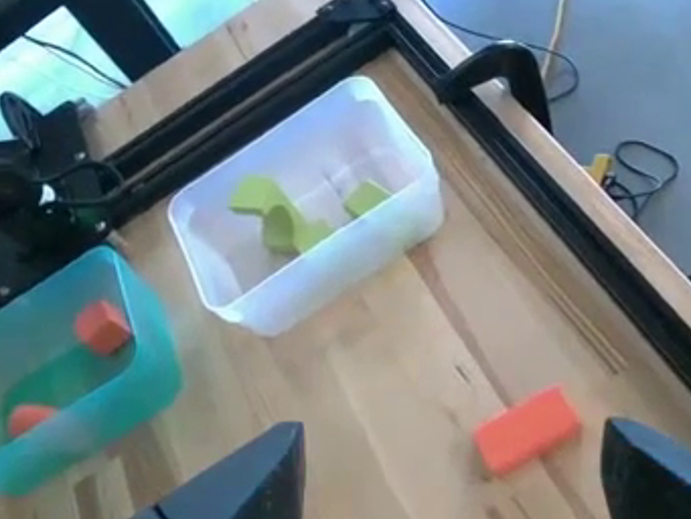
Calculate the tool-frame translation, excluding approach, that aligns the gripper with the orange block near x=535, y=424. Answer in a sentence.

The sideways and vertical offset from the gripper's axis to the orange block near x=535, y=424 is 2.9 inches to the right and 5.3 inches down.

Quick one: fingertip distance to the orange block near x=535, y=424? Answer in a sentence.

The gap between the jaw tips and the orange block near x=535, y=424 is about 11.8 inches.

